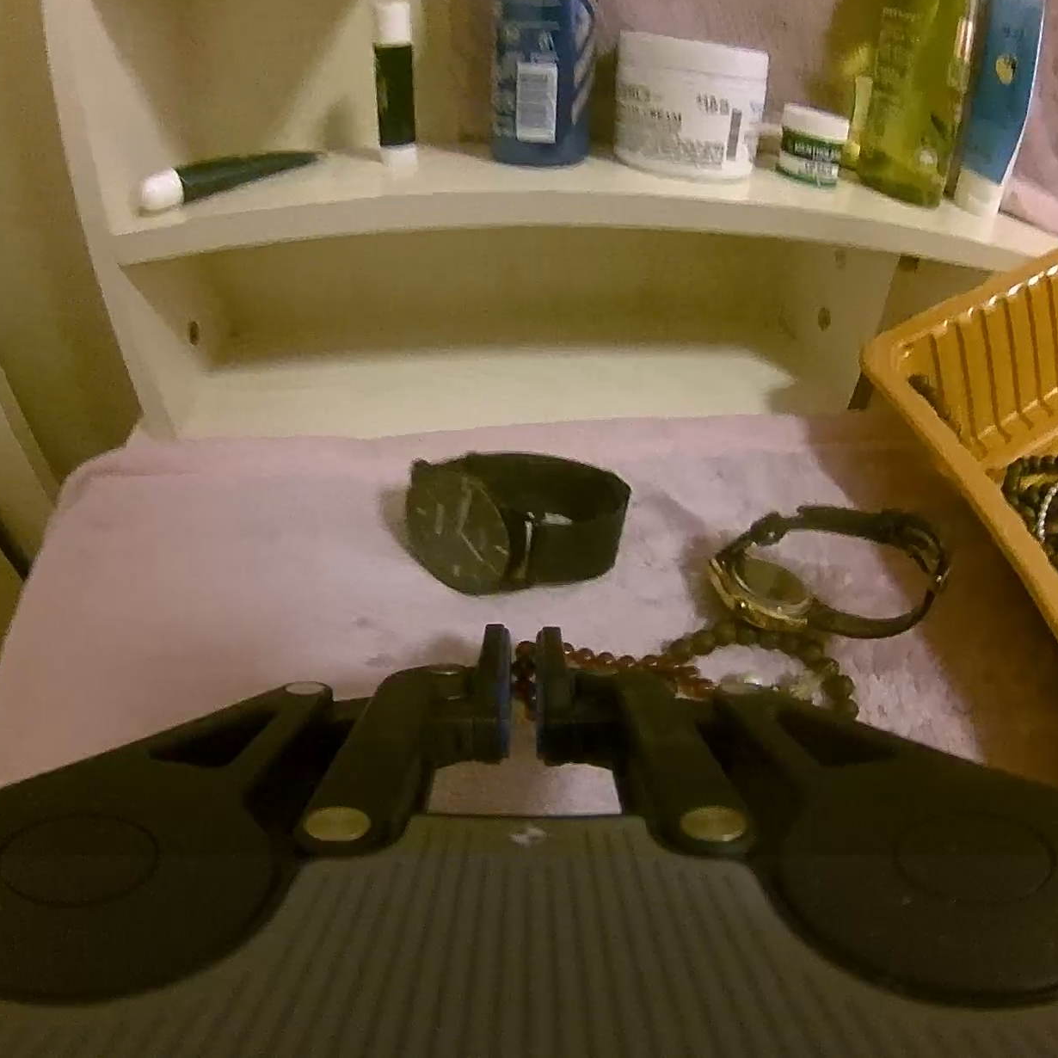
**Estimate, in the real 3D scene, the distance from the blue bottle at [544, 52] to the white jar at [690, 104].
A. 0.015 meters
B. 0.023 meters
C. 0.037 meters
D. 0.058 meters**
D

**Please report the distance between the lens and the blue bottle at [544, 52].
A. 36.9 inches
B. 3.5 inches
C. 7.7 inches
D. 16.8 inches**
C

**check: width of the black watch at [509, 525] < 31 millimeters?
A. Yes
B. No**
B

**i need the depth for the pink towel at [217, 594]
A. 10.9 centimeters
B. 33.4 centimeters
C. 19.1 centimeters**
C

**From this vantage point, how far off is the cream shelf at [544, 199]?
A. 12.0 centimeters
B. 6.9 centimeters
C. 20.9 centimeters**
C

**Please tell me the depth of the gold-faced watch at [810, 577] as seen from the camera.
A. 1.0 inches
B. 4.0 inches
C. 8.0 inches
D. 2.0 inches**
C

